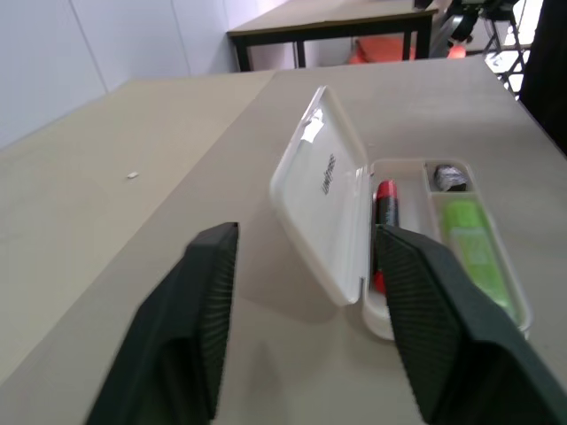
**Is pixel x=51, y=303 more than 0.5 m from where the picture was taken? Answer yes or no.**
no

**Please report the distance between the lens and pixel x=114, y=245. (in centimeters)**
~31.5 cm

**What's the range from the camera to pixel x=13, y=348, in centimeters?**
~23.0 cm

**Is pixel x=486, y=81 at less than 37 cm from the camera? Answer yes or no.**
no

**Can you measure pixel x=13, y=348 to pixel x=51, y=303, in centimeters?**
~3.9 cm

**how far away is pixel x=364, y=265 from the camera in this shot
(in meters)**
~0.225 m

